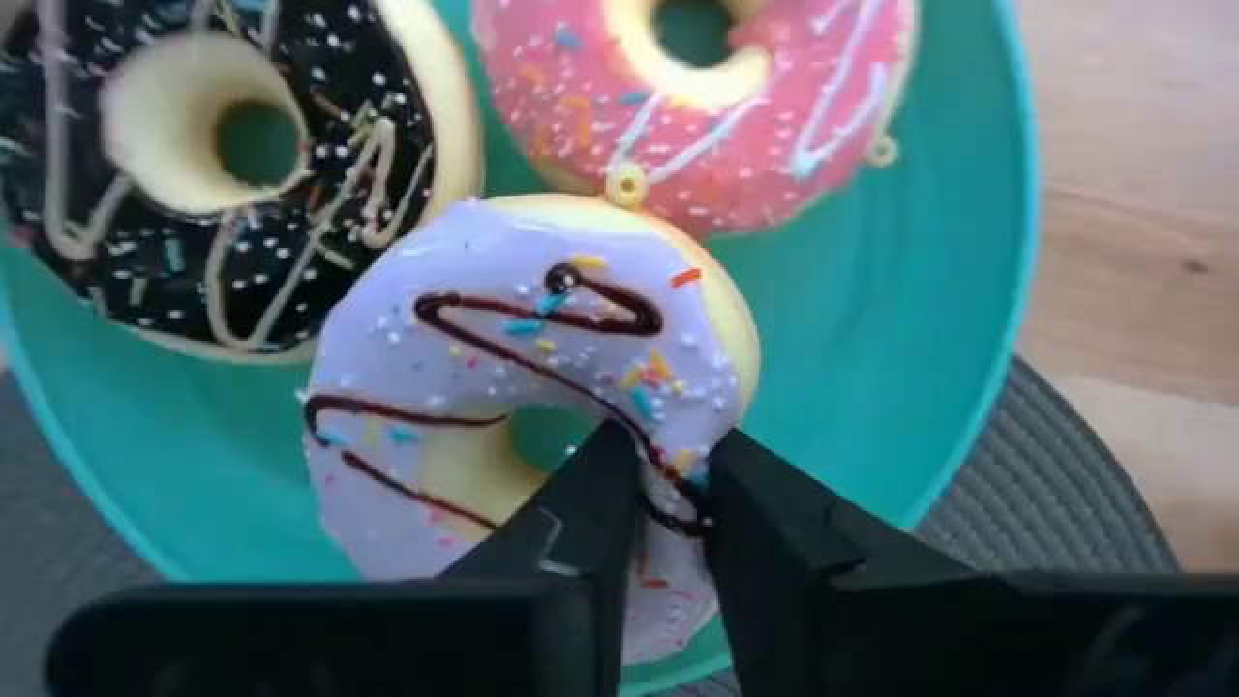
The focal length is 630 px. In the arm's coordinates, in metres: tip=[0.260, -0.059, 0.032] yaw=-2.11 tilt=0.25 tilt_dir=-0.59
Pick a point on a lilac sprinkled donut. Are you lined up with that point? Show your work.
Lilac sprinkled donut: at (533, 395)
Where the gripper would land: (674, 454)
Gap right in the image ~ -0.023 m
Gap up in the image ~ 0.012 m
Image right, in the arm's axes = (cos(yaw), sin(yaw)) = (cos(-2.11), sin(-2.11)) = (-0.513, -0.858)
Image up, in the arm's axes = (-sin(yaw), cos(yaw)) = (0.858, -0.513)
Move = gap right * image right + gap up * image up = -0.023 * (-0.513, -0.858) + 0.012 * (0.858, -0.513) = (0.022, 0.014) m
Target = tip + move = (0.260, -0.059) + (0.022, 0.014) = (0.282, -0.045) m
Distance to move = sqrt(0.022**2 + 0.014**2) = 0.026 m
Lined up (within 0.02 m)? 0.026 >= 0.02, so no
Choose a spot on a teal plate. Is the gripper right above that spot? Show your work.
Teal plate: at (947, 368)
Where the gripper would land: (674, 454)
Gap right in the image ~ 0.065 m
Gap up in the image ~ 0.011 m
Image right, in the arm's axes = (cos(yaw), sin(yaw)) = (cos(-2.11), sin(-2.11)) = (-0.513, -0.858)
Image up, in the arm's axes = (-sin(yaw), cos(yaw)) = (0.858, -0.513)
Move = gap right * image right + gap up * image up = 0.065 * (-0.513, -0.858) + 0.011 * (0.858, -0.513) = (-0.024, -0.061) m
Target = tip + move = (0.260, -0.059) + (-0.024, -0.061) = (0.236, -0.120) m
Distance to move = sqrt((-0.024)**2 + (-0.061)**2) = 0.066 m
Lined up (within 0.02 m)? 0.066 >= 0.02, so no
